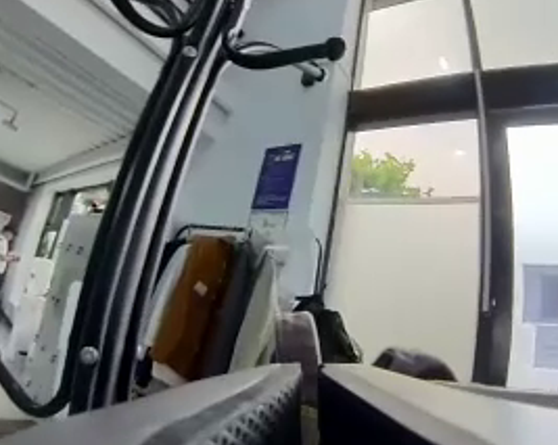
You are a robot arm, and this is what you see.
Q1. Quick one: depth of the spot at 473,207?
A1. 1.532 m.

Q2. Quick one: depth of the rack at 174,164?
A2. 0.235 m.

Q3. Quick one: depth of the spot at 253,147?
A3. 2.181 m.

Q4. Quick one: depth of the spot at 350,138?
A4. 2.091 m.

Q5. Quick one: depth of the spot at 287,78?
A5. 2.241 m.

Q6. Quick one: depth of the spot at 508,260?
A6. 1.346 m.

